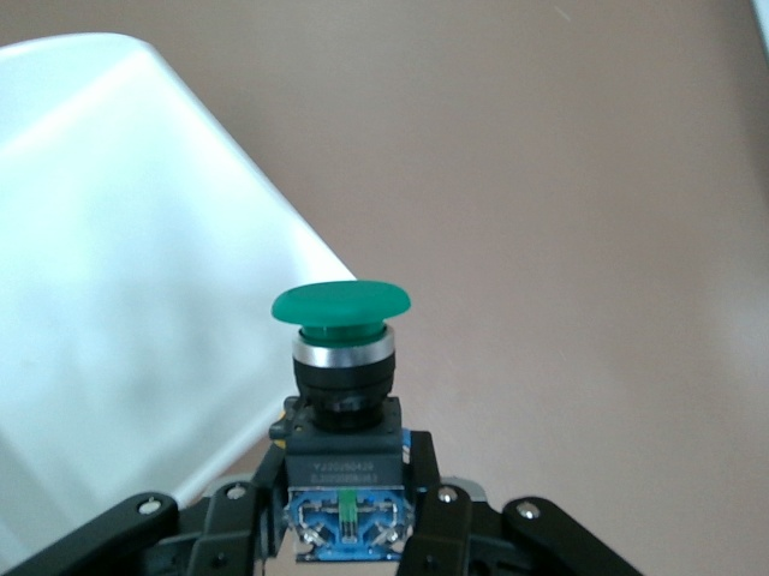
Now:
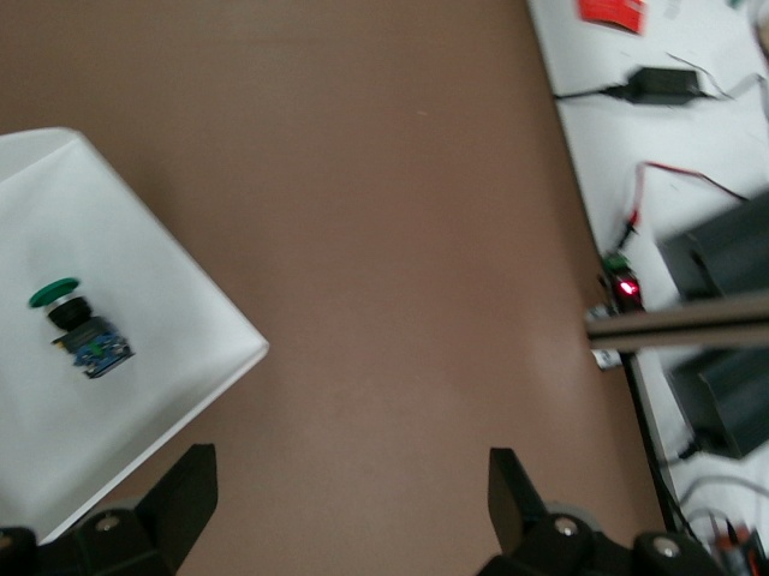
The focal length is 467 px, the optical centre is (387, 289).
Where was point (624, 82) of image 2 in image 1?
out of view
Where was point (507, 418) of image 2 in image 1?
[683, 413]
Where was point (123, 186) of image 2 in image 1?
[200, 108]
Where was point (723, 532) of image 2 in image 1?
out of view
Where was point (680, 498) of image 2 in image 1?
out of view
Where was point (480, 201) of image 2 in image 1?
[645, 125]
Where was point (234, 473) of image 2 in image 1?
hidden
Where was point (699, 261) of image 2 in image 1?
out of view
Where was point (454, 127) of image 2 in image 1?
[610, 29]
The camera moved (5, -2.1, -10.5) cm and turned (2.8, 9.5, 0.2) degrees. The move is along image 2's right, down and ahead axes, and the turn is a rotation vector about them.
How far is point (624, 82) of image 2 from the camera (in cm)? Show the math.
Same point in image 1: out of view, so can't triangulate
Depth ≈ 62.5 cm
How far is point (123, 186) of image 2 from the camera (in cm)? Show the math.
Same point in image 1: (200, 108)
Lens distortion: small
Corrected for the turn = (200, 108) rotated by (-2.8, -9.5, -0.2) degrees = (107, 120)
Parallax in y = 120 - 186 = -66 px
Pixels from centre = 120 - 289 = -169 px
Depth = (focal length · move down - pixels from centre · move ahead) / parallax = (467 · (-2.1) - (-169) · (-10.5)) / (-66) = (-980.7 - 1774.5) / (-66) = -2755.2 / (-66) = 41.7 cm
